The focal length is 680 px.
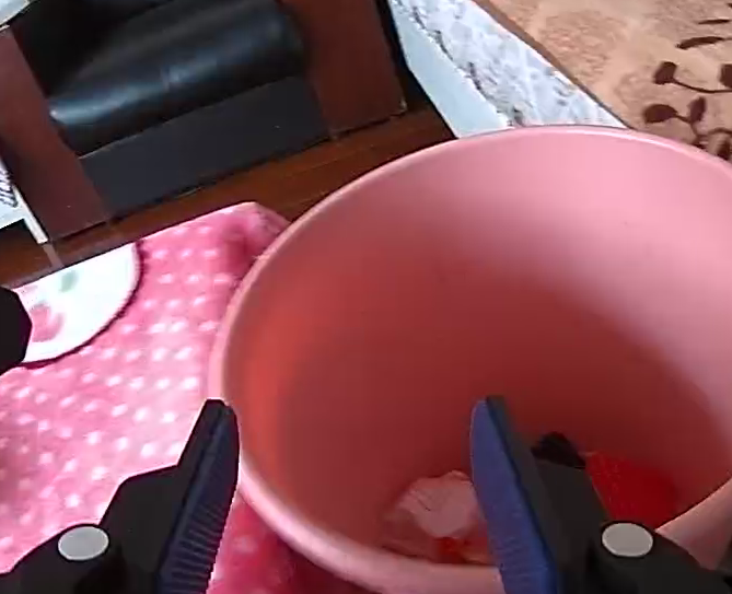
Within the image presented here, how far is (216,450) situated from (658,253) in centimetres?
24.9

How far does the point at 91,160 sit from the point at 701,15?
1.297 metres

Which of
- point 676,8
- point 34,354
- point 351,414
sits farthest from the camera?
point 676,8

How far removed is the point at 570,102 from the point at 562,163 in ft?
0.831

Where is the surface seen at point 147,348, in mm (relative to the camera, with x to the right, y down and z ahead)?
(-106, 26, 316)

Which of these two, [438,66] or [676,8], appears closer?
[676,8]

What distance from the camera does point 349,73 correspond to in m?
1.362

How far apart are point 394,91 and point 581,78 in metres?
1.010

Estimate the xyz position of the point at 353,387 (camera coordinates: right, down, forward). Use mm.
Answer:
(-6, 42, 312)

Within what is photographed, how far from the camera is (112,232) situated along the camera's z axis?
1476mm

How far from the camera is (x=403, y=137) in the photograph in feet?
4.539

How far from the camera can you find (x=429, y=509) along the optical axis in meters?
0.337

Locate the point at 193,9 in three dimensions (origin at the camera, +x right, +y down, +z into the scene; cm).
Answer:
(-39.1, -64.4, 138.5)

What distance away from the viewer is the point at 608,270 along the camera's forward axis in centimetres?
31.8

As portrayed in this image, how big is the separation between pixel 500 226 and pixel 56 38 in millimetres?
1414

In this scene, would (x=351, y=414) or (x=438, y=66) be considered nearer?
(x=351, y=414)

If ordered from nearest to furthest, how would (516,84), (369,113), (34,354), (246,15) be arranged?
1. (34,354)
2. (516,84)
3. (246,15)
4. (369,113)

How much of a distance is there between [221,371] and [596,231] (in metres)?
0.186

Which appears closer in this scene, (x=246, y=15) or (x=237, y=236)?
(x=237, y=236)

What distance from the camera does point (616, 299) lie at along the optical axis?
1.058ft

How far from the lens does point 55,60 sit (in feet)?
4.366

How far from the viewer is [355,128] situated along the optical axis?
1.442 metres

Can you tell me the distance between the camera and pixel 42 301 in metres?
0.366
